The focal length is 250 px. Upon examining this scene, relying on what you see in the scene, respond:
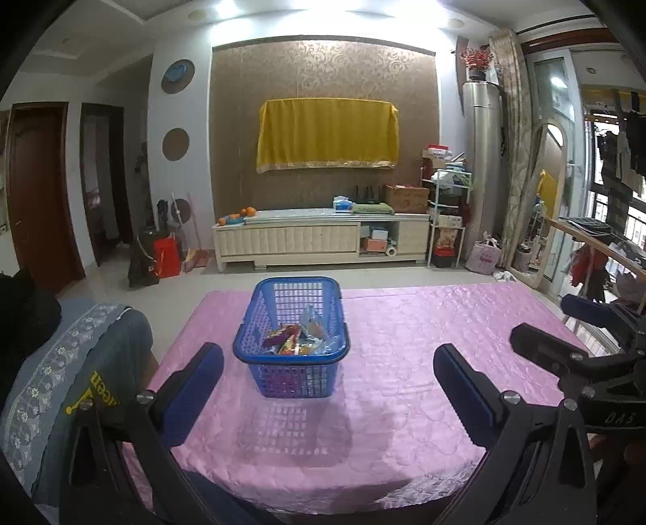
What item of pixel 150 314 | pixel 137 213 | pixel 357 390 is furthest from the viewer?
pixel 137 213

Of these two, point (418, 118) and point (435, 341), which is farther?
point (418, 118)

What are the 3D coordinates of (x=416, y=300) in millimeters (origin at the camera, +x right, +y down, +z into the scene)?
(258, 85, 684)

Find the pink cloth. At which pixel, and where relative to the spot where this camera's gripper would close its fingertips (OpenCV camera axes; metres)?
[424, 335], offset (0.232, 0.117, 0.412)

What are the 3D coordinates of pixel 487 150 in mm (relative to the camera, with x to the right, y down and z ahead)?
(1298, -975, 1518)

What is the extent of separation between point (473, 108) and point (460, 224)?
1.03 meters

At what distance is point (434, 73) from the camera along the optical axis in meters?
1.55

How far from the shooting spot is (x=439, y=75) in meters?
1.55

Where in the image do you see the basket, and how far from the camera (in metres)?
(291,335), 0.486 metres

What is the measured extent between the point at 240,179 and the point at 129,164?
2.04 meters

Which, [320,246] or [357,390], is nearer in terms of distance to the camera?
[357,390]

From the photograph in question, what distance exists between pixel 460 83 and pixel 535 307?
2124mm

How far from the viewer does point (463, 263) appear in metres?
1.93

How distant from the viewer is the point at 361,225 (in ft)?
6.06

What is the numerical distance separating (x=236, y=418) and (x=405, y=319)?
0.46 m

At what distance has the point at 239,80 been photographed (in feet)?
5.05

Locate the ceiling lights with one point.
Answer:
(226, 5)

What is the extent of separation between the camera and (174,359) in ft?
1.46

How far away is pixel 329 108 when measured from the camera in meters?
1.66

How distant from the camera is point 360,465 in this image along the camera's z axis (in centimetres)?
27.1
